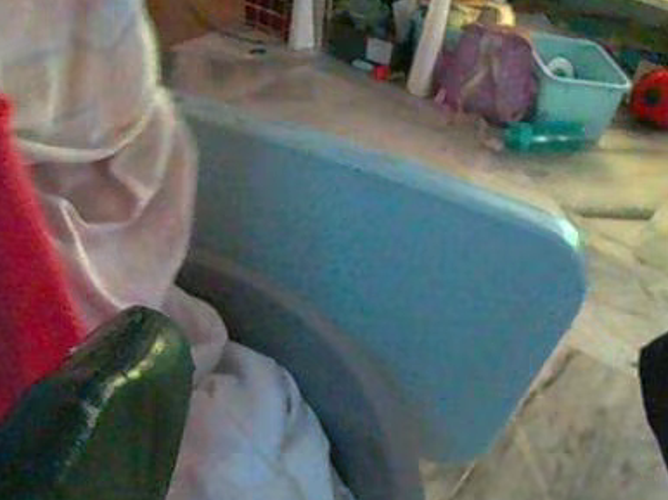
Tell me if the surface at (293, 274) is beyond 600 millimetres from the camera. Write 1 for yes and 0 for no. 0
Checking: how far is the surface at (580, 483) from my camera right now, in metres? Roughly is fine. 0.98 metres
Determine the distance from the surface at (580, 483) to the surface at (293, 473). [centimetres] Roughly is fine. 81 centimetres
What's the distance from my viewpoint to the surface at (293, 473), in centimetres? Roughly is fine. 31 centimetres
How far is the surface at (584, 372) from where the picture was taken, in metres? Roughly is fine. 1.15 metres
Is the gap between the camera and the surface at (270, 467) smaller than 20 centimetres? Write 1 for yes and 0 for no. 0
